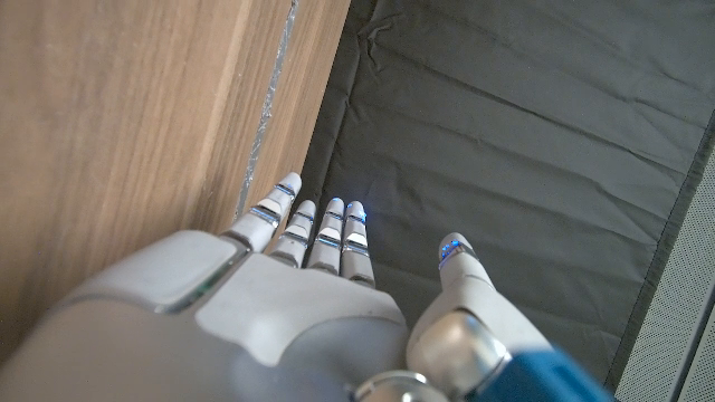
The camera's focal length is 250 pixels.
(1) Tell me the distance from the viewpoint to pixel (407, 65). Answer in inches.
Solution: Approximately 19.8 in.
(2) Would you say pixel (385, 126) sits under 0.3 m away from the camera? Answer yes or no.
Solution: no
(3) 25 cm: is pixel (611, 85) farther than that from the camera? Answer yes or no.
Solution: yes
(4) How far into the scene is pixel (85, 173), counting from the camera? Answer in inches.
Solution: 3.8 in, roughly.
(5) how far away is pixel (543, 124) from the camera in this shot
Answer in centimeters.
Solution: Around 52.4 cm.
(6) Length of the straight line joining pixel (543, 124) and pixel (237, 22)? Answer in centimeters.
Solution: That's roughly 58.9 cm.
